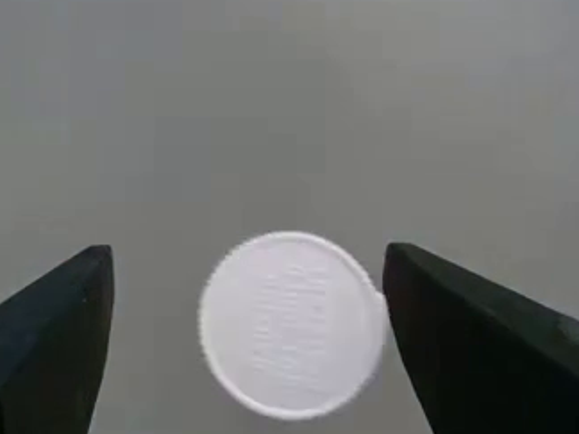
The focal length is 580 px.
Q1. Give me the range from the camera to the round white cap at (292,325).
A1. 0.089 m

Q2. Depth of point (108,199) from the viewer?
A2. 0.158 m

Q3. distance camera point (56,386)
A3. 0.072 m

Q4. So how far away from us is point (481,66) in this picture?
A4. 0.159 m

